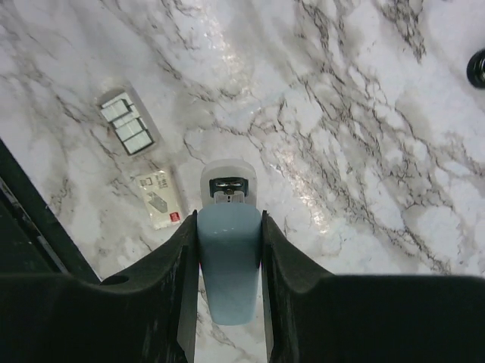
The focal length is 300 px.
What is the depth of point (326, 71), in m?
0.273
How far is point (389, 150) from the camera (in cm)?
29.0
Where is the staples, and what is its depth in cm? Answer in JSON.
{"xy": [126, 123], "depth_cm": 26.3}
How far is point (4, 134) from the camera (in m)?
0.271
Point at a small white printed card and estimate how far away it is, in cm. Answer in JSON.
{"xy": [158, 198], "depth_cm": 27.2}
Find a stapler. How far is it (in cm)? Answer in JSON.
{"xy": [229, 265], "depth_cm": 13.4}
